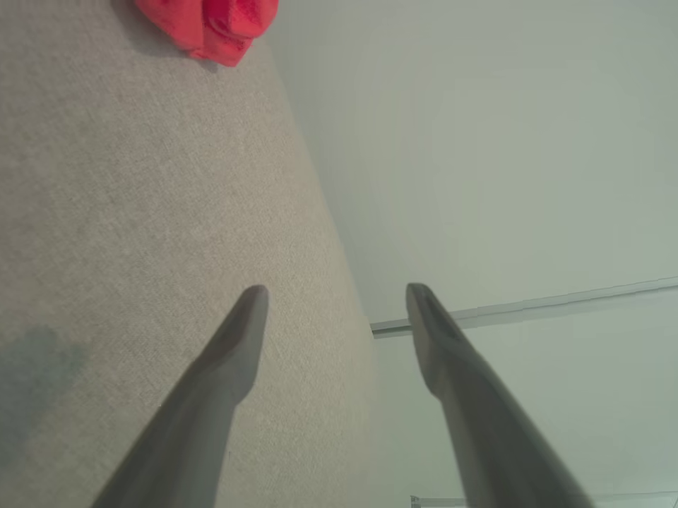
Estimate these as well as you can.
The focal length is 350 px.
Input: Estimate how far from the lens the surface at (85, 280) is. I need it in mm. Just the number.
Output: 129
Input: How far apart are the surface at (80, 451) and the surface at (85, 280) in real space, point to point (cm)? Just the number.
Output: 6.1
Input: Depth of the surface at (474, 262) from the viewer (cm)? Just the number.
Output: 52.5
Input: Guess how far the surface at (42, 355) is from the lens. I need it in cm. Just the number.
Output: 11.3
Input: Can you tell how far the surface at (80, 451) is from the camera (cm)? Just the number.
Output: 12.1
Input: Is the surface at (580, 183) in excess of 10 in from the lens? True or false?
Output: true
